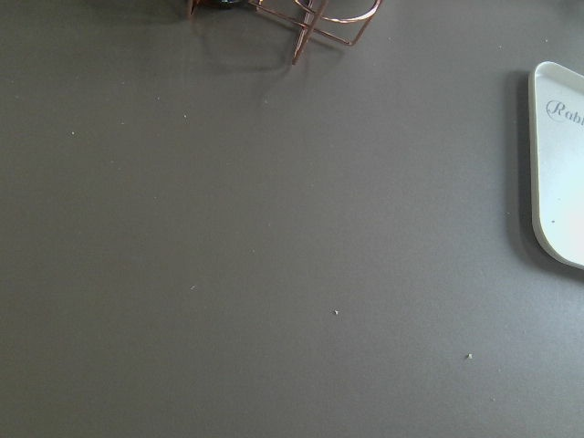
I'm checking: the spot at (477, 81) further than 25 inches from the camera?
no

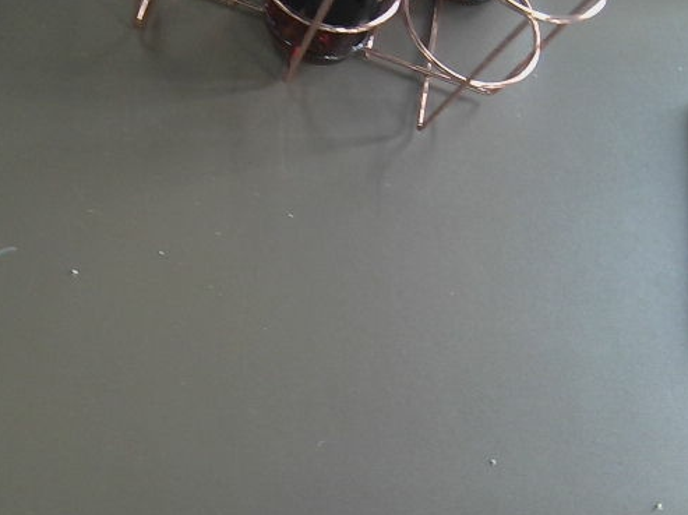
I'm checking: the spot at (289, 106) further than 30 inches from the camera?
no

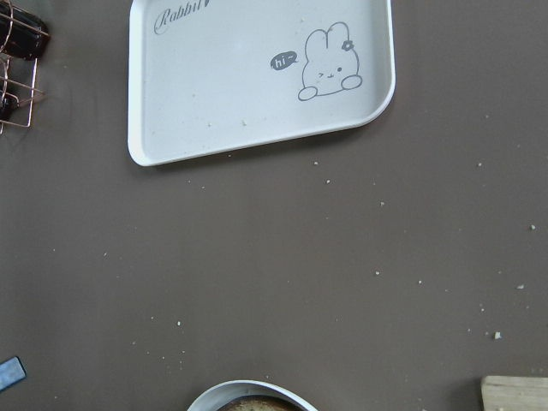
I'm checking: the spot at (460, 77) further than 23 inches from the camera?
no

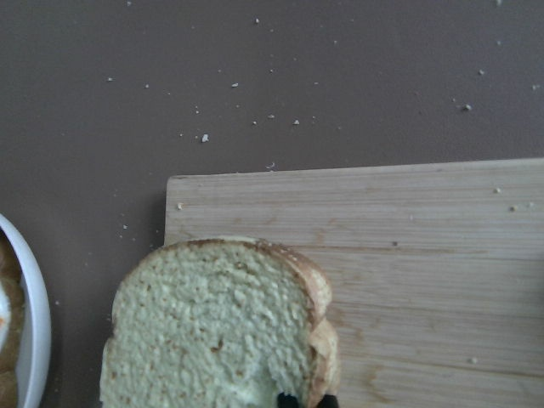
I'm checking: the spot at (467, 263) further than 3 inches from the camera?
yes

